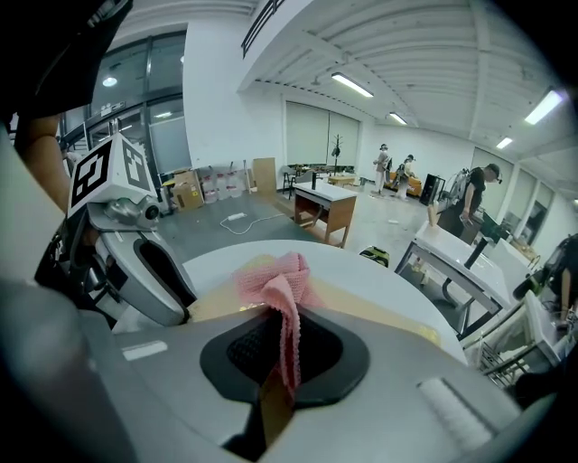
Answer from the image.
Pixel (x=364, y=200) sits 343 centimeters from the camera.
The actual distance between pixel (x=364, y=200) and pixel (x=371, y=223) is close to 138 centimeters.
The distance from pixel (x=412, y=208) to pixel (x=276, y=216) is 403 centimeters.
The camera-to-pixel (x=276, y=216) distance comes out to 199 centimeters.
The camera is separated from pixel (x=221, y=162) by 267 centimeters.
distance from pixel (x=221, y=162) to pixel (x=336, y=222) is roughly 282 centimeters
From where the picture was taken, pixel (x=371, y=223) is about 238 centimeters away.
